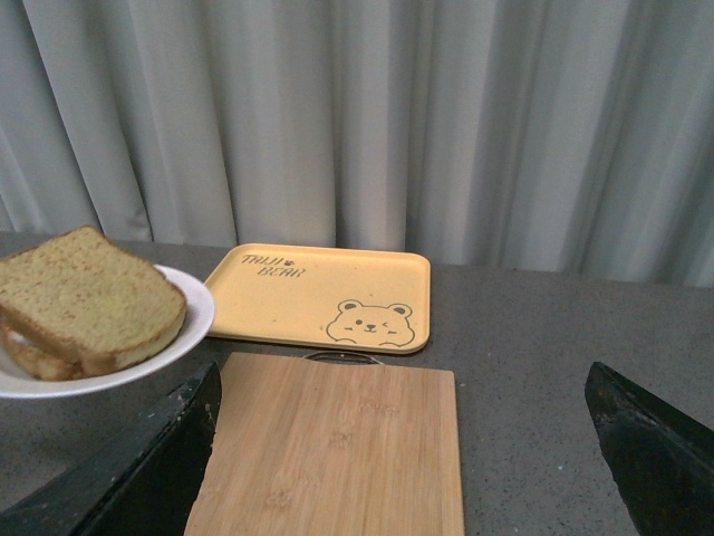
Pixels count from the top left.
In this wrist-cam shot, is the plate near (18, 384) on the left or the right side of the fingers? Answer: left
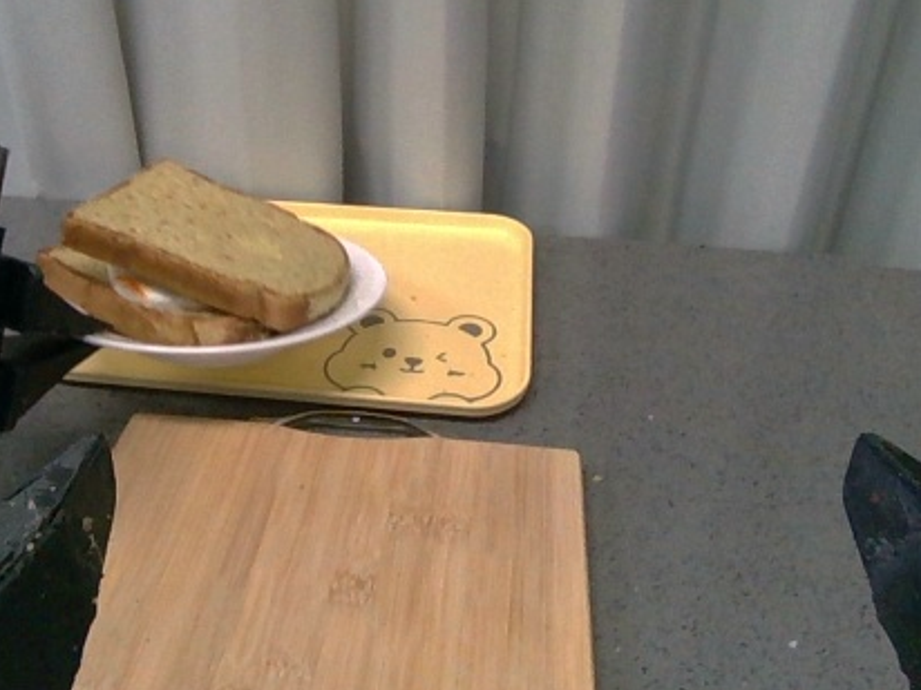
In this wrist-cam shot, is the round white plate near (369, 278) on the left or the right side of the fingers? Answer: left
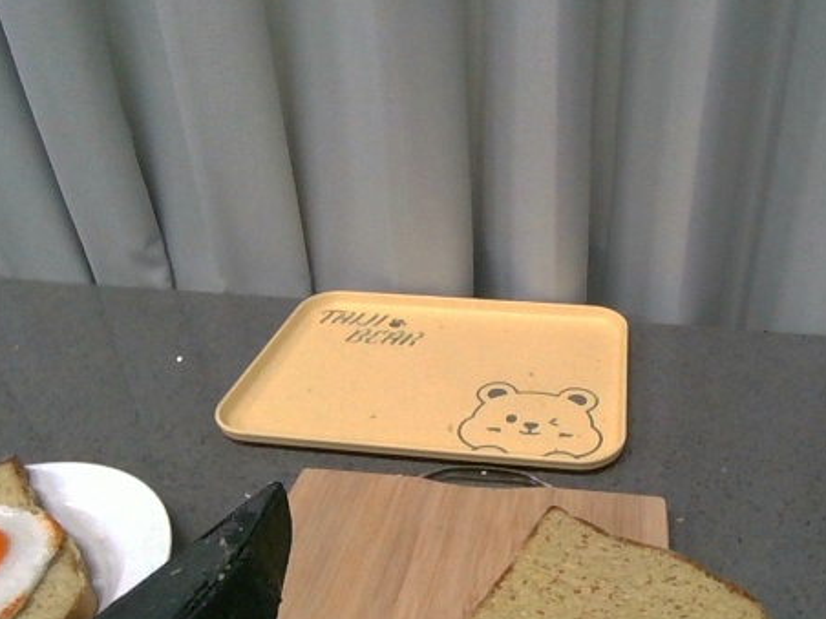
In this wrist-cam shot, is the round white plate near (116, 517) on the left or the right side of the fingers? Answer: left
